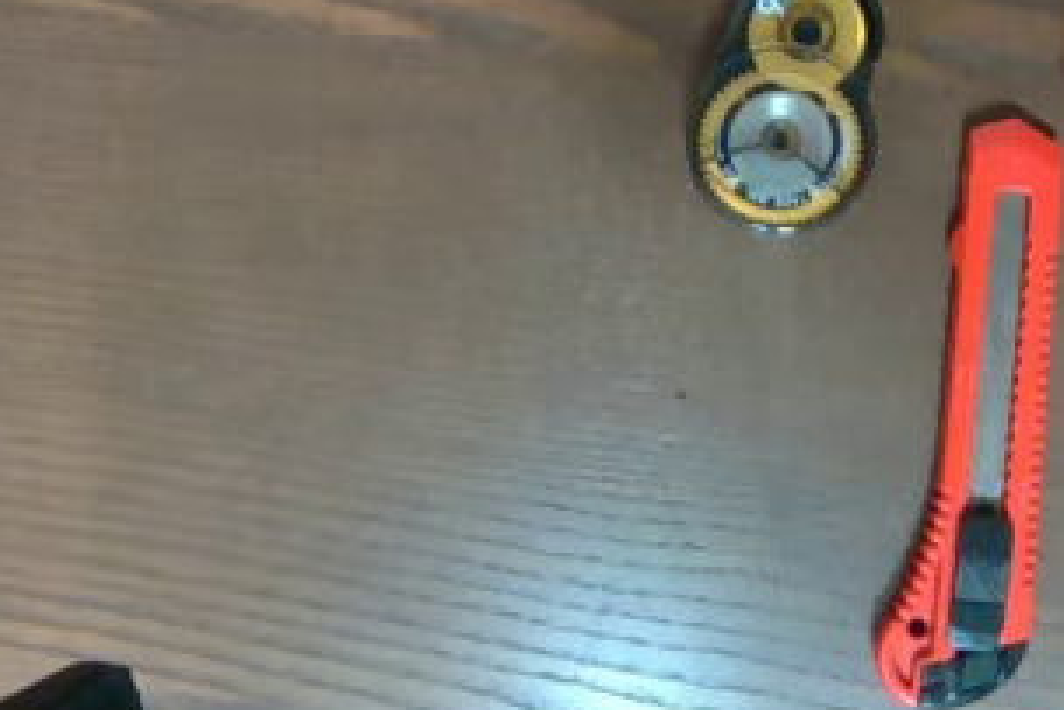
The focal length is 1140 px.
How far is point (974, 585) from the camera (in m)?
0.282
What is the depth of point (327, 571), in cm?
30.6
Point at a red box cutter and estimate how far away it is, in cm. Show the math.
Location: (957, 620)
Opposite edges: (942, 703), (1045, 136)
Size in the image = √((1045 - 942)² + (703 - 136)²) = 576 px
Real size ≈ 14.5 cm
Distance from the camera = focal length · real size / size in the image = 1140 · 14.5 / 576 = 28.7 cm
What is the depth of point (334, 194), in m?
0.304
